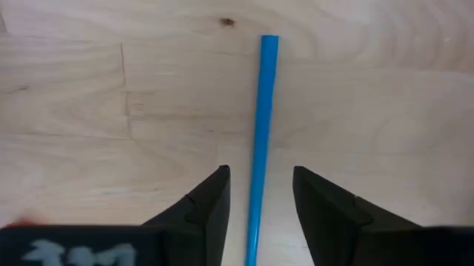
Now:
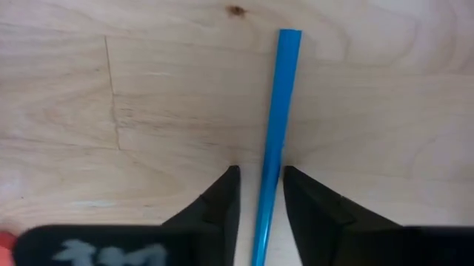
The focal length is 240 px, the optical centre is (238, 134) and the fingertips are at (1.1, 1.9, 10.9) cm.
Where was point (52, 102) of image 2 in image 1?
[73, 100]
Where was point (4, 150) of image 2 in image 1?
[30, 145]
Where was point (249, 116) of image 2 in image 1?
[239, 107]
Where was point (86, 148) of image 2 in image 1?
[102, 140]
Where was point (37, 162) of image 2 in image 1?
[59, 155]
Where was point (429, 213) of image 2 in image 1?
[391, 184]
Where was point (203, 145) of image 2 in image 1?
[202, 133]
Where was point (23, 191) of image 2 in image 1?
[45, 182]
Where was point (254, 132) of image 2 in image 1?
[244, 120]
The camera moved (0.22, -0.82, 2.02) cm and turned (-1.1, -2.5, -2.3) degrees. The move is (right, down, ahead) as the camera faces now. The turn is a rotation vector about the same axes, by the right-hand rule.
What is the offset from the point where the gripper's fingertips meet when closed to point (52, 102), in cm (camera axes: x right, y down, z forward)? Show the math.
Match in image 1: (73, 100)
Lens distortion: small
Corrected for the turn = (73, 100) rotated by (1.1, 2.5, 2.3) degrees = (89, 90)
Shift in x = 89 - 52 = 37 px
Pixels from centre = 89 - 238 = -149 px
Depth = (focal length * move right - pixels from centre * move ahead) / shift = (240 * 0.22 - (-149) * 2.02) / 37 = (52.8 - (-300.98)) / 37 = 353.78 / 37 = 9.6 cm
Right of the camera = (x - centre x) * depth / focal length = (52 - 238) * 9.6 / 240 = -7.4 cm
Down from the camera = (y - centre y) * depth / focal length = (102 - 134) * 9.6 / 240 = -1.3 cm
Offset = (right, down, depth) - fingertips = (-7.4, -1.3, 9.6) - (1.1, 1.9, 10.9) = (-8.5, -3.2, -1.3) cm
Is that point where the fingertips would close? no
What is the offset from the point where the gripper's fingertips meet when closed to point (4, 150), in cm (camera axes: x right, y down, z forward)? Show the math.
Match in image 1: (30, 145)
Lens distortion: small
Corrected for the turn = (30, 145) rotated by (1.1, 2.5, 2.3) degrees = (48, 132)
Shift in x = 48 - 4 = 44 px
Pixels from centre = 48 - 238 = -190 px
Depth = (focal length * move right - pixels from centre * move ahead) / shift = (240 * 0.22 - (-190) * 2.02) / 44 = (52.8 - (-383.8)) / 44 = 436.6 / 44 = 9.9 cm
Right of the camera = (x - centre x) * depth / focal length = (4 - 238) * 9.9 / 240 = -9.7 cm
Down from the camera = (y - centre y) * depth / focal length = (150 - 134) * 9.9 / 240 = 0.7 cm
Offset = (right, down, depth) - fingertips = (-9.7, 0.7, 9.9) - (1.1, 1.9, 10.9) = (-10.8, -1.2, -1.0) cm
Is that point where the fingertips would close? no
